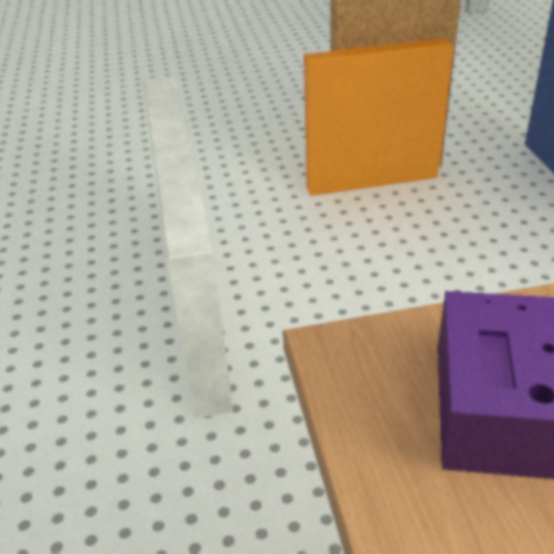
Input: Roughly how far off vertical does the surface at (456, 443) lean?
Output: 0 degrees
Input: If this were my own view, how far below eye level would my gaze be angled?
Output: 39 degrees
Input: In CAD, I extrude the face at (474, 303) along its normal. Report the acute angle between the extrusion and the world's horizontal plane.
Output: 90 degrees
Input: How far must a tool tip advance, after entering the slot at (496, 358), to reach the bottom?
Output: 0.6 centimetres
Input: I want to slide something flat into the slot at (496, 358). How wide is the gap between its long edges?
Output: 2.3 centimetres
